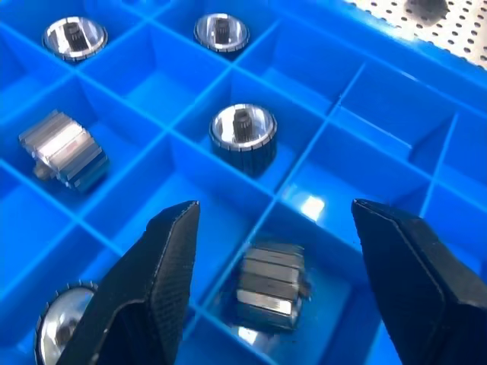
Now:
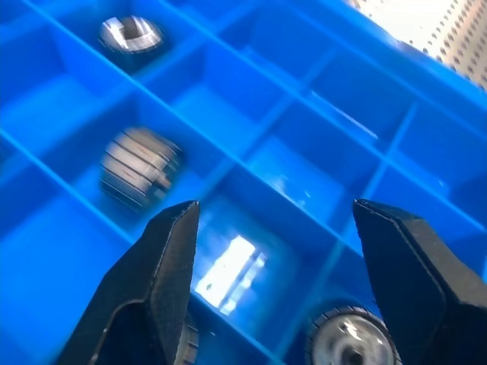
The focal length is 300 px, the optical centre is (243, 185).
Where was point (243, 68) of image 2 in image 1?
[368, 152]
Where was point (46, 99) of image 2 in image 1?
[162, 206]
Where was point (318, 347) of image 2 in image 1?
out of view
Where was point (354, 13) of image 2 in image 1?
[484, 75]
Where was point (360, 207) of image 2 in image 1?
on the gripper
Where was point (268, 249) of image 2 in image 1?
hidden
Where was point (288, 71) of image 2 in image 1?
[393, 133]
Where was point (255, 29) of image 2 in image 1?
[356, 92]
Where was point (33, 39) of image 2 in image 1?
[153, 153]
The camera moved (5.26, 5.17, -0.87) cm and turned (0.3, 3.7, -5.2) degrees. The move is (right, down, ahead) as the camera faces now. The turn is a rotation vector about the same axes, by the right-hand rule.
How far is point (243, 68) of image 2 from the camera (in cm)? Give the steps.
Match in image 1: (368, 152)
Lens distortion: small
With the camera's turn undone = (368, 152) rotated by (-0.3, -3.7, 5.2) degrees = (348, 165)
Disparity in x = 348 - 243 = 105 px
Pixels from centre = 348 - 243 = 105 px
Depth = (focal length * move right - pixels from centre * move ahead) / disparity = (300 * 5.26 - 105 * (-0.87)) / 105 = (1578 - (-91.35)) / 105 = 1669.35 / 105 = 15.9 cm
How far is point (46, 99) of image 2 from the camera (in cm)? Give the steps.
Match in image 1: (162, 206)
Lens distortion: too large to triangulate
Depth ≈ 15.2 cm
